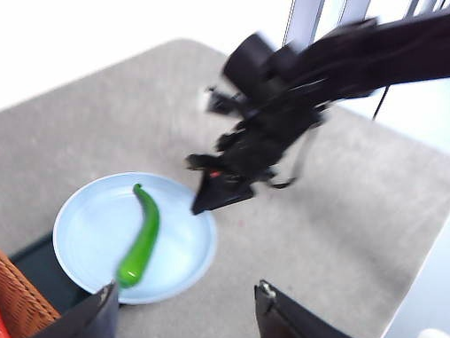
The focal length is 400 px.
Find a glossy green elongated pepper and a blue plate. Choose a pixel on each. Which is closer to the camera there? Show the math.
Glossy green elongated pepper: pixel (133, 265), depth ≈ 53.8 cm
Blue plate: pixel (97, 225), depth ≈ 60.7 cm
Comparison: 53.8 < 60.7
Answer: glossy green elongated pepper
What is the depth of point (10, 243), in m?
0.588
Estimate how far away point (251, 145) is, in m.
0.472
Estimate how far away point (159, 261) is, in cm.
56.9
